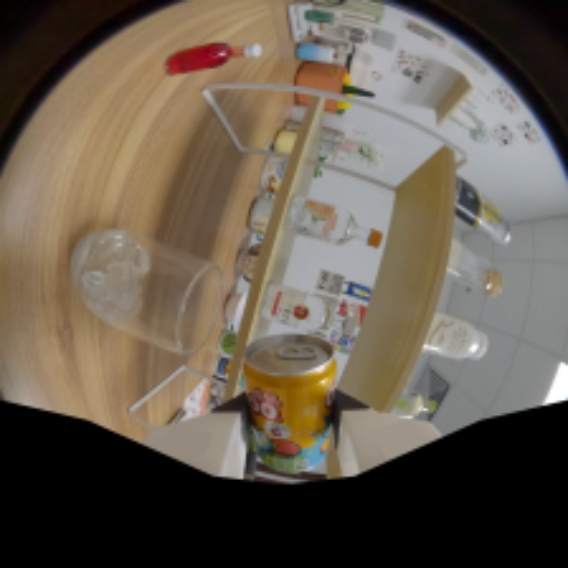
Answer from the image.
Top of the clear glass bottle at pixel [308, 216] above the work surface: 24.5 cm.
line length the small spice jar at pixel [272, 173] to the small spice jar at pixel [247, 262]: 25.7 cm.
